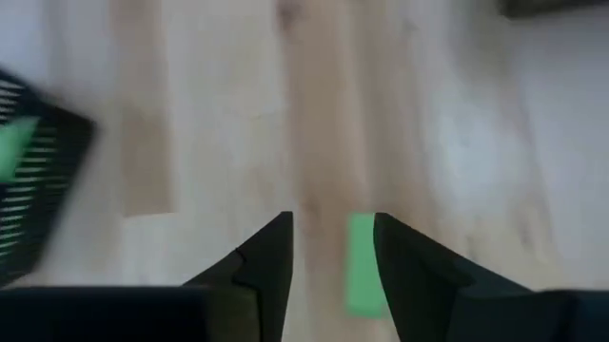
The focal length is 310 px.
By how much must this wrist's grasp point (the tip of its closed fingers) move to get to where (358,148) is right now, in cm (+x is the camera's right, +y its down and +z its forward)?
(2.1, -3.2, 7.3)

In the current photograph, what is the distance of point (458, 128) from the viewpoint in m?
0.17

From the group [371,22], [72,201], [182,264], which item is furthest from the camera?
[72,201]

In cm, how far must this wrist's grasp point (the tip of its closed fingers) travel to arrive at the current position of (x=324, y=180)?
7.8

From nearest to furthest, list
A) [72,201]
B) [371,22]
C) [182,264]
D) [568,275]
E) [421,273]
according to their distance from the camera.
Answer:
[421,273] → [568,275] → [371,22] → [182,264] → [72,201]

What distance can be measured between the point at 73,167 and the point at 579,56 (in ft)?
1.05

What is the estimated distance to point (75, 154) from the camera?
22.1 cm

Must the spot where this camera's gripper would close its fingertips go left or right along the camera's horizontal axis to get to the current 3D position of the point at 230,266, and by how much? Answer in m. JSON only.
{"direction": "left", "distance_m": 0.027}

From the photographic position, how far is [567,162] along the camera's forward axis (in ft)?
0.51

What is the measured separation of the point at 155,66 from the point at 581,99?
26.0 centimetres

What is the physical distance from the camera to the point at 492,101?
164mm

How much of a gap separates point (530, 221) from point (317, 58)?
148mm

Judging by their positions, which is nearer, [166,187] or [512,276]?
[512,276]

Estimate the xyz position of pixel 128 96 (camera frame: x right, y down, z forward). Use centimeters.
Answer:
(-13.0, -5.6, 22.7)

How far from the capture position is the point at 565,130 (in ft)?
0.51

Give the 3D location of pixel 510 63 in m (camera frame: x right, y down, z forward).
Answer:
(0.109, -0.058, 0.163)

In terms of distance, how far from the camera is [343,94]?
186 millimetres

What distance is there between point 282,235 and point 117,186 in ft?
0.63

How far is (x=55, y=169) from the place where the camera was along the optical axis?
0.694 ft

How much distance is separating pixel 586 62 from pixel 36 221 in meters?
0.35

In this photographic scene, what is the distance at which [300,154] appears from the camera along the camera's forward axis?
191 millimetres

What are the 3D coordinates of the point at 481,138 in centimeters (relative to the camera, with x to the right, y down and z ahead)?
(9.5, -1.8, 16.5)

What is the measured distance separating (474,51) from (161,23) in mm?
209

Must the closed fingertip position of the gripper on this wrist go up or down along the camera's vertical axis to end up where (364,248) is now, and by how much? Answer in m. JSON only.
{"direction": "down", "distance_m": 0.025}

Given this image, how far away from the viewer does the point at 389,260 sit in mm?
88

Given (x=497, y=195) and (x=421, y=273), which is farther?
(x=497, y=195)

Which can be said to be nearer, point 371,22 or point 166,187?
point 371,22
